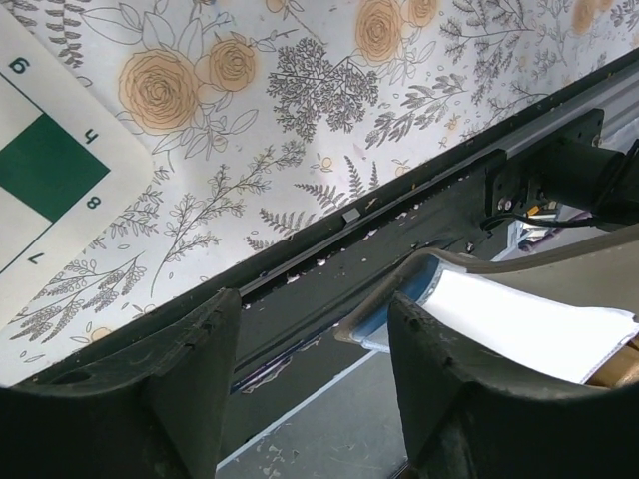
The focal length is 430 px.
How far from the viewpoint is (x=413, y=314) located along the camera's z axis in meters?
0.12

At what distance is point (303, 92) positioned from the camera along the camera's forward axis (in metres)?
0.26

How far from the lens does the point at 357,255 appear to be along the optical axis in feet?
1.12

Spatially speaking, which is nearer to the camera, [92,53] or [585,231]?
[92,53]

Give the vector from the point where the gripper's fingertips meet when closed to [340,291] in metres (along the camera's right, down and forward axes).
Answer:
(0.020, 0.022, 0.198)

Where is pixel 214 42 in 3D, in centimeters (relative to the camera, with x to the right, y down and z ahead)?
(-5.4, -10.1, 22.0)

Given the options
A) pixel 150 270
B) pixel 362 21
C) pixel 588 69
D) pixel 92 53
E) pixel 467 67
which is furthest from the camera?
pixel 588 69

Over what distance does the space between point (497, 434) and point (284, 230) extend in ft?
0.79

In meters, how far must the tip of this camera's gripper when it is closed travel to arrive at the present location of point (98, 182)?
0.13

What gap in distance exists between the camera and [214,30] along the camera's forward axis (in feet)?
0.72

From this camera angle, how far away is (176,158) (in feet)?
0.76

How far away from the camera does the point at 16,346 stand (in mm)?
216

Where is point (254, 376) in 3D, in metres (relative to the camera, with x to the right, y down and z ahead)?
(-0.049, 0.103, 0.320)

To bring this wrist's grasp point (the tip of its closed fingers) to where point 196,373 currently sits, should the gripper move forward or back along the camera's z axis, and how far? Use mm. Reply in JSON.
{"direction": "back", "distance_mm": 54}

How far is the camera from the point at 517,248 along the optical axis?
1.632 feet

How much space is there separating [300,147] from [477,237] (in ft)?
0.79

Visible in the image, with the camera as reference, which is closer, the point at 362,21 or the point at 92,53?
the point at 92,53

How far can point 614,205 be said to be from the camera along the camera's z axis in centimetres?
37.1

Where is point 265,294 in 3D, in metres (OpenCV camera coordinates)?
(-0.038, 0.039, 0.302)

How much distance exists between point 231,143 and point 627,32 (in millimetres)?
480

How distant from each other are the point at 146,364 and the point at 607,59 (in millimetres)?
564

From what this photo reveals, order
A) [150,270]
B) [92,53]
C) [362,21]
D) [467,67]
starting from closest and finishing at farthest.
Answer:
[92,53]
[150,270]
[362,21]
[467,67]

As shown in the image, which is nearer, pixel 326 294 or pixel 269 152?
pixel 269 152

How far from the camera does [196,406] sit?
96 mm

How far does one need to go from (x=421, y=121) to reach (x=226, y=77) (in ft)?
0.54

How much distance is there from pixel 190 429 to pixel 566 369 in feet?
0.45

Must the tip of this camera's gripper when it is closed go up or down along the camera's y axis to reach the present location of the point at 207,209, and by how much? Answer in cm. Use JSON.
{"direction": "up", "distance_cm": 3.8}
